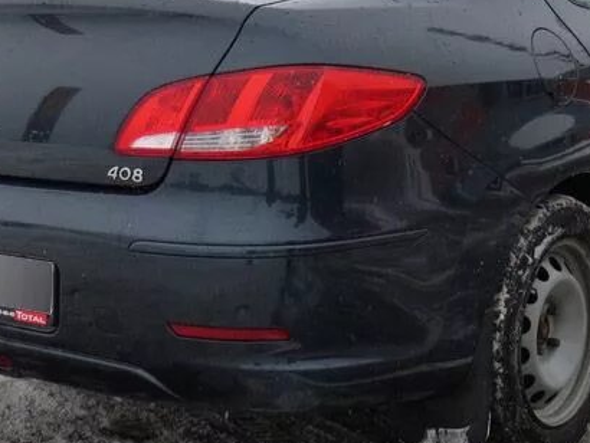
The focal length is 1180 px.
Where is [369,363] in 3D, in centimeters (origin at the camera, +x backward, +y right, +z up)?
(-236, 15, -28)

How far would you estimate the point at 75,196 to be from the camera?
2397mm

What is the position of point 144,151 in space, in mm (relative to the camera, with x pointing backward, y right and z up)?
(-2313, -293, 137)

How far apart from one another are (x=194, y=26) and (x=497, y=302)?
34.9 inches

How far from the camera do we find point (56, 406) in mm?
3350

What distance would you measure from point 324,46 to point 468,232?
1.67 feet

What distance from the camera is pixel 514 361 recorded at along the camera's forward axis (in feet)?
8.65

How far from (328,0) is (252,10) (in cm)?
17

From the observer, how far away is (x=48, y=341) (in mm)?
2468

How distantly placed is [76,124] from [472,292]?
90 centimetres

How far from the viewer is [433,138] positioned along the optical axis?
2.39 metres

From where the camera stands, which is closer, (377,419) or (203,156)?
(203,156)

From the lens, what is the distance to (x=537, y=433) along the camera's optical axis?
2.78m

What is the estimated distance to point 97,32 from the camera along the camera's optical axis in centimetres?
243

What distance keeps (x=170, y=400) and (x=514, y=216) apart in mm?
834

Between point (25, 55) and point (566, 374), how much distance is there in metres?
1.49

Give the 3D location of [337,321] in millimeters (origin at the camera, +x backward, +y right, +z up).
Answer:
(-2297, 83, -193)

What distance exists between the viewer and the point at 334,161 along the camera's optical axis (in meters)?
2.24

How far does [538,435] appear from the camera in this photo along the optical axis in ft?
9.13

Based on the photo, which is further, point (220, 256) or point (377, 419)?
point (377, 419)
